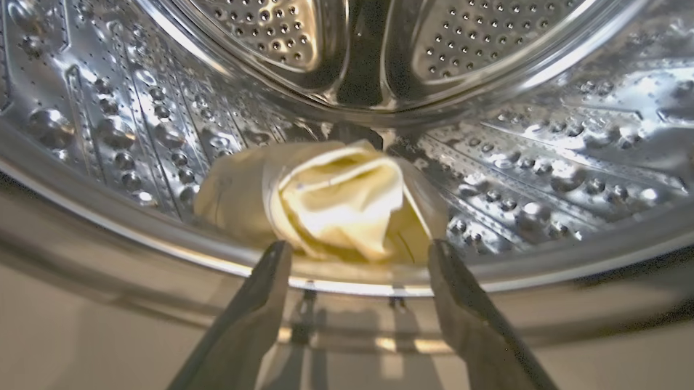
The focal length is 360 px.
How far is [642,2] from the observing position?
25.3cm

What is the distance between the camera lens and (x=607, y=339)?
121 mm

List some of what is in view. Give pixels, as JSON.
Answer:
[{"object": "steel drum", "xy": [116, 118]}]

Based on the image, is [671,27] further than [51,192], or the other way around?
[671,27]

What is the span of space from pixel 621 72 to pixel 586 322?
0.229 metres

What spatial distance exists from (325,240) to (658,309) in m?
0.126

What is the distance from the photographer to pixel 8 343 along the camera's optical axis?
0.114m

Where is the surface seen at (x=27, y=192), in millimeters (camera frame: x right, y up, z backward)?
(-128, 1, -142)

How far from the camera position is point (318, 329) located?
5.74 inches

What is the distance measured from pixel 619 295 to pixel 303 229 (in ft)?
0.410

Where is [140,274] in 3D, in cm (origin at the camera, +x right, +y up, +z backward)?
(-9.0, -3.5, -15.6)

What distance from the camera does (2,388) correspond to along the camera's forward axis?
10.8cm

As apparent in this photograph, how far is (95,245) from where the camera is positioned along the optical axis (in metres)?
0.153

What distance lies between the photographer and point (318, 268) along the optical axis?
149 mm

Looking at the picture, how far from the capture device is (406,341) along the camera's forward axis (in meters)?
0.146

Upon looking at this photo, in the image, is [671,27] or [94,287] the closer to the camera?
[94,287]

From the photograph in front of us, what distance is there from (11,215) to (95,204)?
0.097 ft
